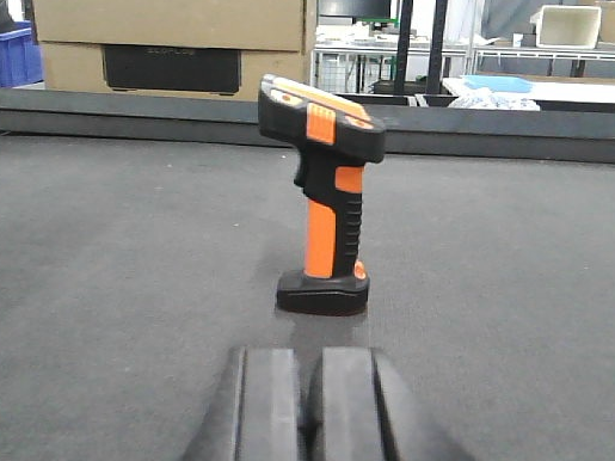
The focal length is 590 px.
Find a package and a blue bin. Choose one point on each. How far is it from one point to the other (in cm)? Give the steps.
Package: at (189, 30), depth: about 105.0 cm
Blue bin: at (0, 60), depth: about 185.9 cm
Offset across the image: about 77.7 cm
Depth offset = 185.9 - 105.0 = 80.9 cm
Distance = sqrt(offset across the image^2 + depth offset^2) = sqrt(77.7^2 + 80.9^2) = 112.2 cm
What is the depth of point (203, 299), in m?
0.497
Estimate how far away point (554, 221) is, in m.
0.710
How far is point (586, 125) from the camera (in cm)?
99.5
